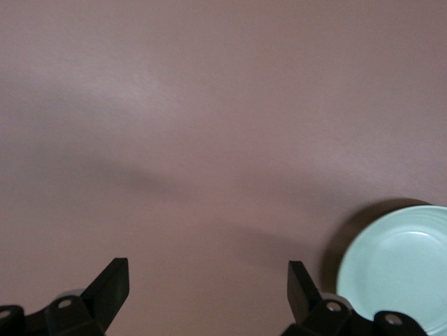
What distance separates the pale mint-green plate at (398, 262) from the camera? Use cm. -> 33.6 centimetres
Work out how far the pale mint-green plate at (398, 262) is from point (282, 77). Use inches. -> 10.7 inches
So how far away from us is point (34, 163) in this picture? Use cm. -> 33.9 centimetres
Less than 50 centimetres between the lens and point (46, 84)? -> yes
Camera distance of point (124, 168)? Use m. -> 0.337 metres
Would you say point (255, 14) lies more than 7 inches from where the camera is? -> yes
